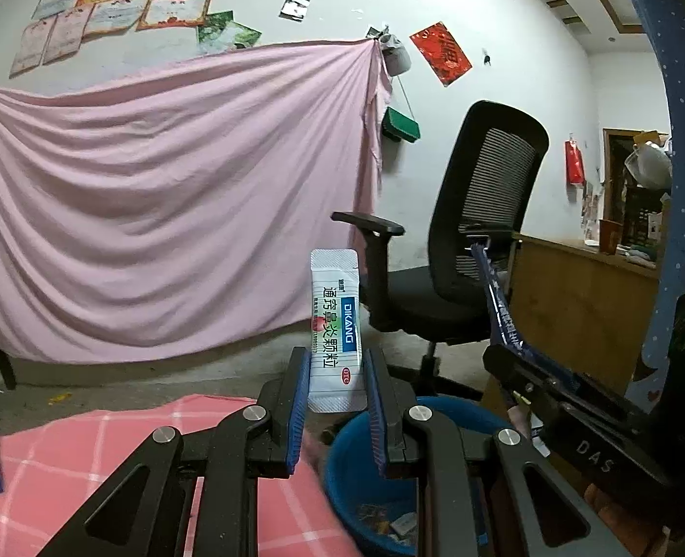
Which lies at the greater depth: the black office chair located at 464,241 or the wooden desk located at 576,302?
the black office chair
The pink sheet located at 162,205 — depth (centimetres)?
~81.1 centimetres
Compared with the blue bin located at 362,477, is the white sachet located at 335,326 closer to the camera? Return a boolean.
true
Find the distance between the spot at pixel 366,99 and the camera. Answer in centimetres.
~101.6 centimetres
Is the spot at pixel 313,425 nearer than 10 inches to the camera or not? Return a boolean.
false
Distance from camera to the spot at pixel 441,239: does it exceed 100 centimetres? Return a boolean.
false
